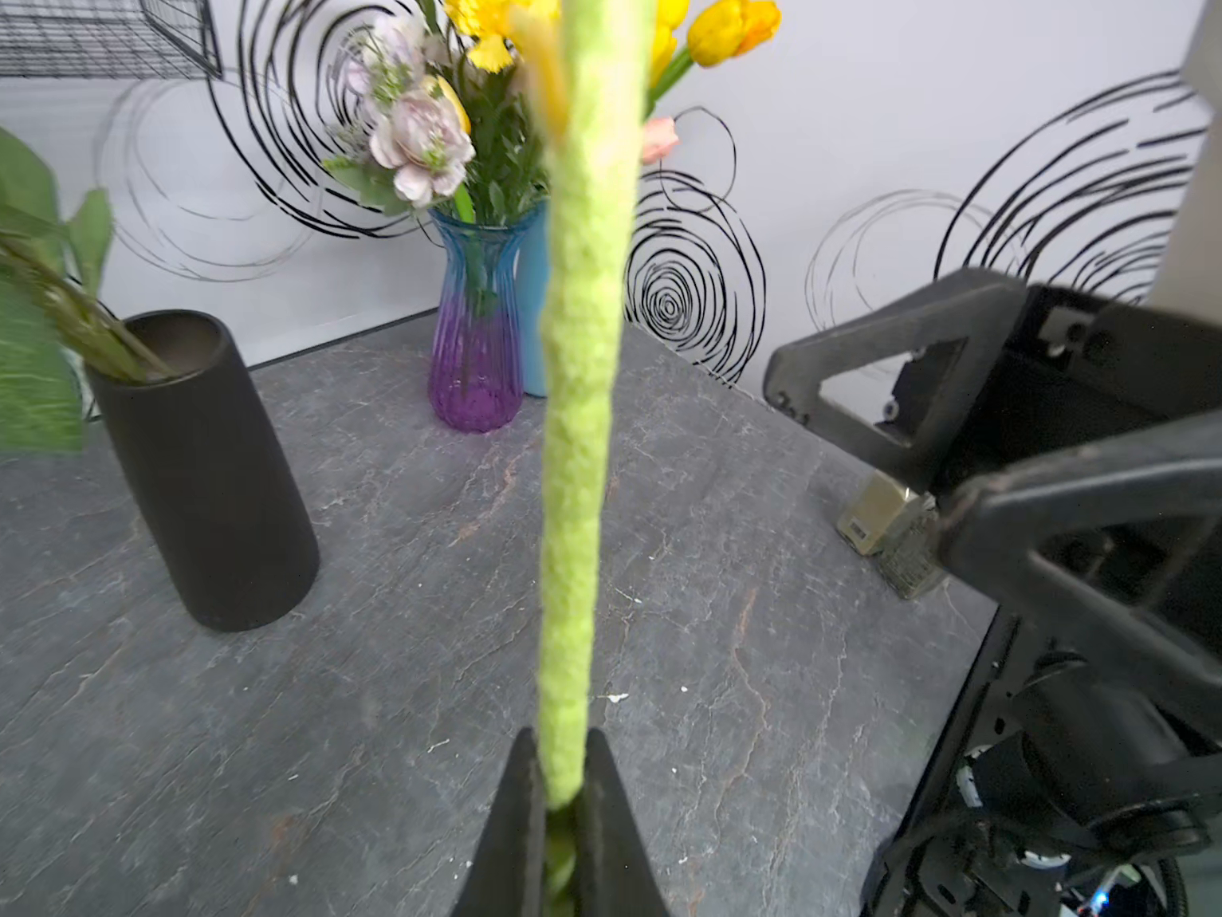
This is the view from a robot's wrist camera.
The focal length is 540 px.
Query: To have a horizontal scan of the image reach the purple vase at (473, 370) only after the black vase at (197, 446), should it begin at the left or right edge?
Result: Left
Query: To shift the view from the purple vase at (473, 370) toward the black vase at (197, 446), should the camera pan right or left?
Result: Left
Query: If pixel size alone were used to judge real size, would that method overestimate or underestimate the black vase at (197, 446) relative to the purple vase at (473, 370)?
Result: Overestimate
